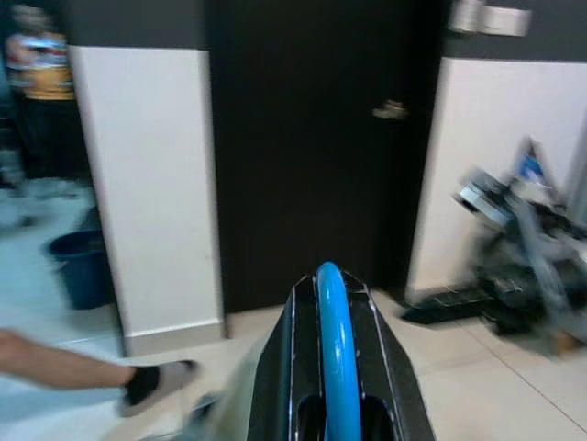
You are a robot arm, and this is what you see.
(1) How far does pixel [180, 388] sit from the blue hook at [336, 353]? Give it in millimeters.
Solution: Roughly 1184 mm.
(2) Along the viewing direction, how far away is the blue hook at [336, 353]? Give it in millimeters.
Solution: Roughly 71 mm.
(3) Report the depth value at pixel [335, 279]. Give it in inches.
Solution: Roughly 3.4 in.
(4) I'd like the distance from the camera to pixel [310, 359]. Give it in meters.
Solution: Roughly 0.075 m.
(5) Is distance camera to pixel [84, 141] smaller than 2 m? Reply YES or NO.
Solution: YES.
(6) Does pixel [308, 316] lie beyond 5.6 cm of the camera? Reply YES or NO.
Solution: YES.
